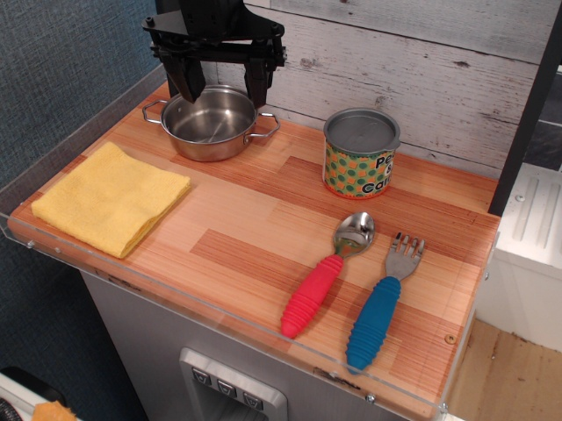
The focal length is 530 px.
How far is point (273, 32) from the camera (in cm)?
36.2
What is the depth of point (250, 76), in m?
0.384
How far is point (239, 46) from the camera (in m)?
0.385
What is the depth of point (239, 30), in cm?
36.6
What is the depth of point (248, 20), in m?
0.371
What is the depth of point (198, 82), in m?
0.429
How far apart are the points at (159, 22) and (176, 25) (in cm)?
1.4
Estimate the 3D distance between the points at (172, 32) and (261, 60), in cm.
6.5
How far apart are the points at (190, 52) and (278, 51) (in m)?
0.067
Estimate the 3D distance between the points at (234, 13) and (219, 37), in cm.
2.3
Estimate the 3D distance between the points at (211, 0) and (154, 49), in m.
0.077
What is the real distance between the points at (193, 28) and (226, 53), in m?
0.032
